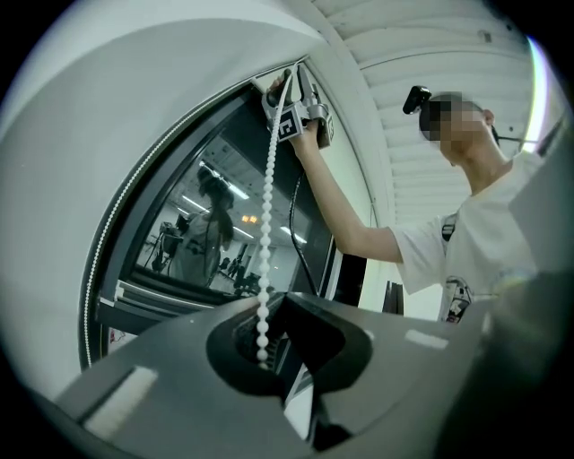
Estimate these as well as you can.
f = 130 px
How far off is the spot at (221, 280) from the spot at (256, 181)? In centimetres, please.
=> Approx. 30.2 cm.
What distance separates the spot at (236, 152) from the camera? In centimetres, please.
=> Approx. 35.3 cm.
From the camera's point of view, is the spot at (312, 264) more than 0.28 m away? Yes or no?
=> Yes.
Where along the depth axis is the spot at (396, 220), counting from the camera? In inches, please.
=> Approx. 81.4 in.
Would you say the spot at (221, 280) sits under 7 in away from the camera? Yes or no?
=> No.
